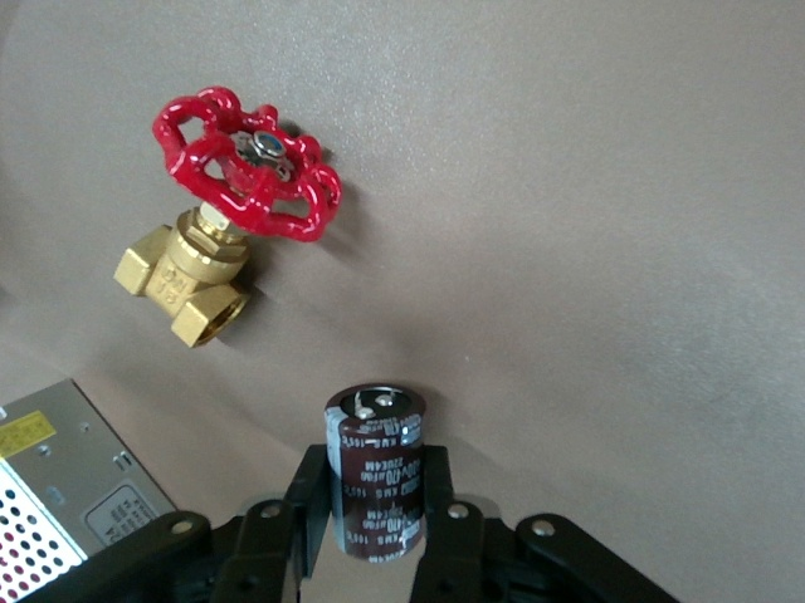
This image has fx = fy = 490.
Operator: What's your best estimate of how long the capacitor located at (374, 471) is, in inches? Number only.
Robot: 2.1
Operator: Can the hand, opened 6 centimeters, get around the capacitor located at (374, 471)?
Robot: yes
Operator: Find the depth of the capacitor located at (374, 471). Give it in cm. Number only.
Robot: 14.0
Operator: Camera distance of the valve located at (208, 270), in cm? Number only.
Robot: 14.5
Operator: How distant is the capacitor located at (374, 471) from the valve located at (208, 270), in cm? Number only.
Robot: 7.7
